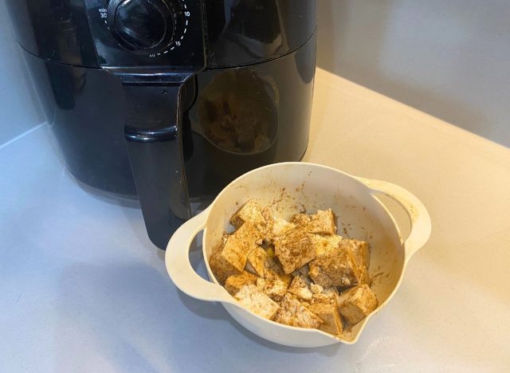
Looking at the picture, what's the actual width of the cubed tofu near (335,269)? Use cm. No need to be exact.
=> 4cm
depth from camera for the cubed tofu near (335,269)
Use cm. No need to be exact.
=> 54cm
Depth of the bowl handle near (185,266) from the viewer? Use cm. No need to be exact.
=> 50cm
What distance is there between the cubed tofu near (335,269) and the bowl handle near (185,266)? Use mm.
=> 124mm
